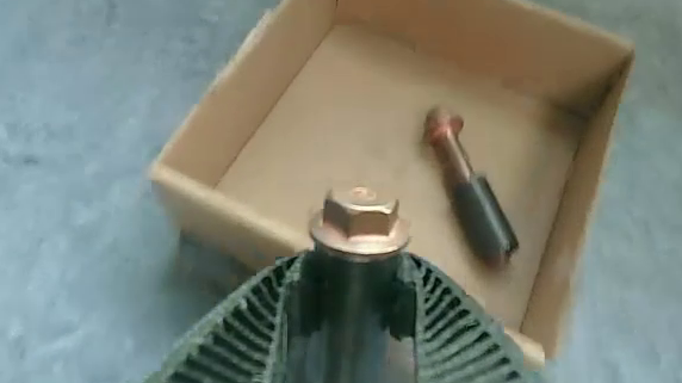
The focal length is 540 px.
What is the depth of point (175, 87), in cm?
27.9
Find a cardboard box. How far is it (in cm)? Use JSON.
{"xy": [377, 36], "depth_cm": 30.1}
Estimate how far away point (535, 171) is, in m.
0.264
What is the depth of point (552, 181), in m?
0.261
